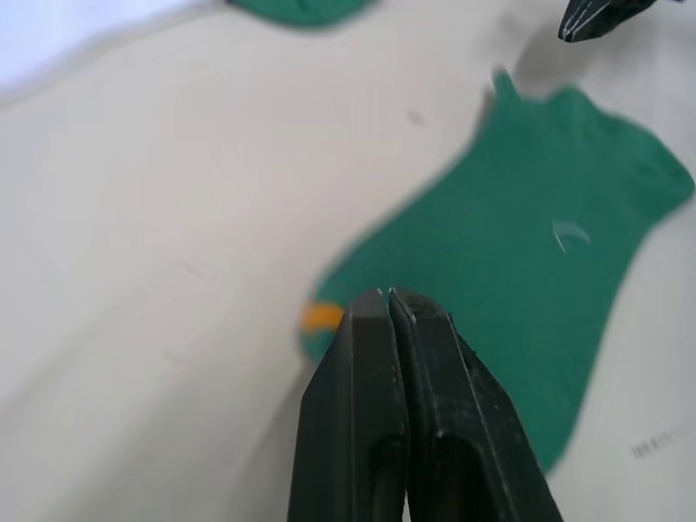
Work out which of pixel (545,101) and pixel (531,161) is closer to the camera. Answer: The closer one is pixel (531,161).
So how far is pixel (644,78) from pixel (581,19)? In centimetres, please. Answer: Around 8.7 centimetres, point to point.
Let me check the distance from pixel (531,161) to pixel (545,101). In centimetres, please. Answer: Estimated: 5.1 centimetres.
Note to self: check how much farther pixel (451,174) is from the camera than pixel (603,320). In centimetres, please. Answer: By about 3.4 centimetres.
